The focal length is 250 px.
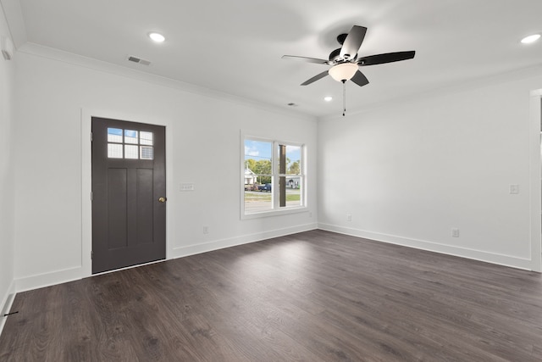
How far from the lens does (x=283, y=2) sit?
2.15 metres

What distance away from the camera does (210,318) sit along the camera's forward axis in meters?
2.26

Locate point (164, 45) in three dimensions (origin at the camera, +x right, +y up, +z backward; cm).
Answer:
(-121, 154, -286)

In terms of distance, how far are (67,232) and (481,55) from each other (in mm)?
5507

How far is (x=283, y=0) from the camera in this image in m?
2.12

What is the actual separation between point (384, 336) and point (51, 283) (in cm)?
359

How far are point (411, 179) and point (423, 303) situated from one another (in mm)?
2674

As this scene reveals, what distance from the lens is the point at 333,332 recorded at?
2057 millimetres

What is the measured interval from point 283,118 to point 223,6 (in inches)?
134

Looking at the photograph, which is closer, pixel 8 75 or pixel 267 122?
pixel 8 75

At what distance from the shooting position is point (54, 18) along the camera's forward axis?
93.4 inches

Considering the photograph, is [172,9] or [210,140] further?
[210,140]

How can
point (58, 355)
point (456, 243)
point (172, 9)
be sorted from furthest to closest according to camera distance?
point (456, 243) → point (172, 9) → point (58, 355)

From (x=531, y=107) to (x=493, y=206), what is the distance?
1453 mm

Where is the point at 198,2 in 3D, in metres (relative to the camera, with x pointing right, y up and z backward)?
(-0.62, 1.53, -2.15)

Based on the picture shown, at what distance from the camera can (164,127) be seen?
385cm

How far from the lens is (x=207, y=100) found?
430 cm

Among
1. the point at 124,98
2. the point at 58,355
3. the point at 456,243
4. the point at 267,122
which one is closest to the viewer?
the point at 58,355

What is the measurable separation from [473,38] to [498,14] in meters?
0.41

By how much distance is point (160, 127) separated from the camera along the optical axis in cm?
381

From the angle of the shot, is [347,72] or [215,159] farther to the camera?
[215,159]

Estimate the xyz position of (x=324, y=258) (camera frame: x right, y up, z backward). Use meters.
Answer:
(0.85, -1.22, -3.99)

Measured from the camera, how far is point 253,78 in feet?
12.5
